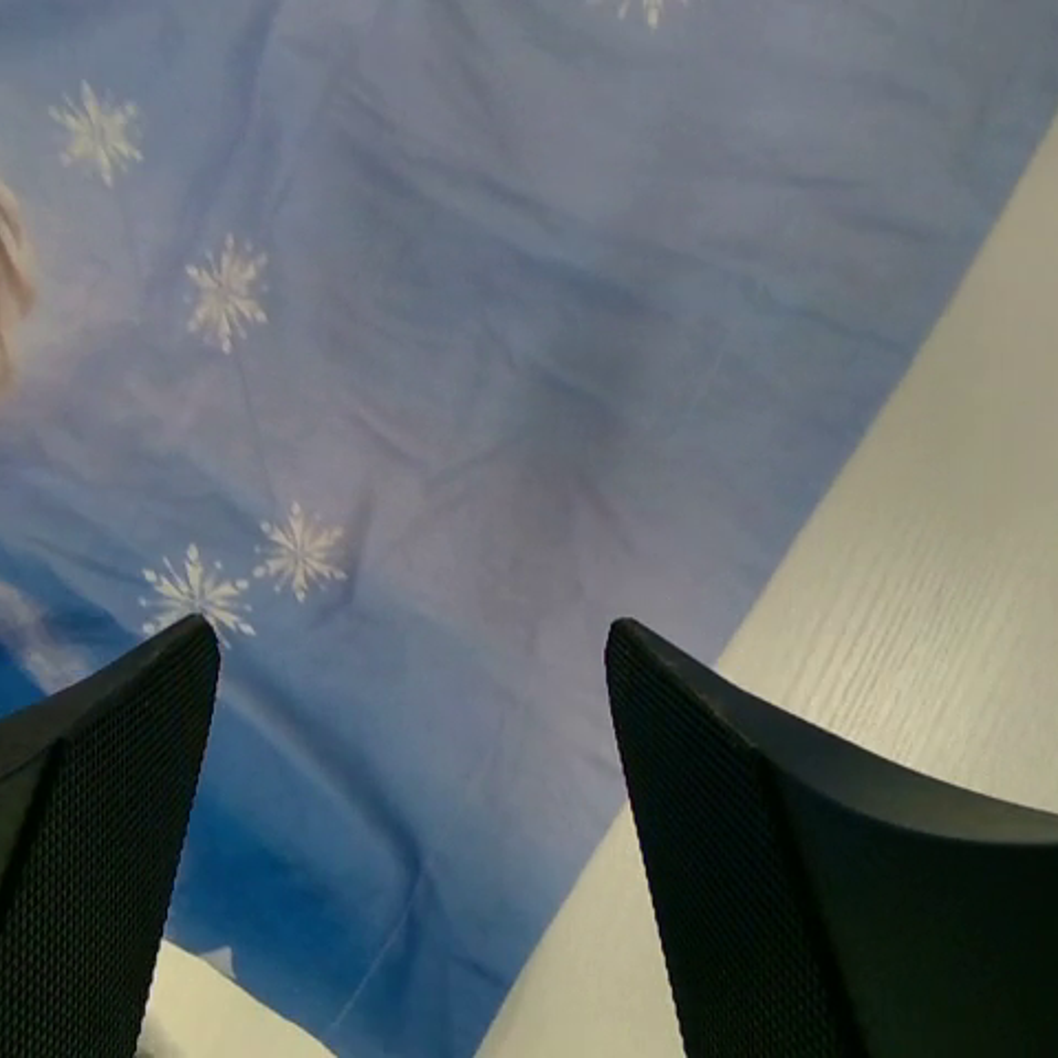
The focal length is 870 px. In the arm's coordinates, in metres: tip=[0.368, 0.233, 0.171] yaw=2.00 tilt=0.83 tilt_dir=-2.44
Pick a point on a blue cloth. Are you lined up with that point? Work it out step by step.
Blue cloth: at (470, 331)
Where the gripper would land if lowered vertically: (542, 547)
Error right in the image ~ -0.025 m
Error up in the image ~ 0.073 m
Image right, in the arm's axes = (cos(yaw), sin(yaw)) = (cos(2.00), sin(2.00)) = (-0.416, 0.909)
Image up, in the arm's axes = (-sin(yaw), cos(yaw)) = (-0.909, -0.416)
Move = error right * image right + error up * image up = -0.025 * (-0.416, 0.909) + 0.073 * (-0.909, -0.416) = (-0.056, -0.053) m
Goal = tip + move = (0.368, 0.233) + (-0.056, -0.053) = (0.312, 0.180) m
Length of the move = sqrt((-0.056)**2 + (-0.053)**2) = 0.077 m
Lined up (within 0.02 m)? 0.077 >= 0.02, so no
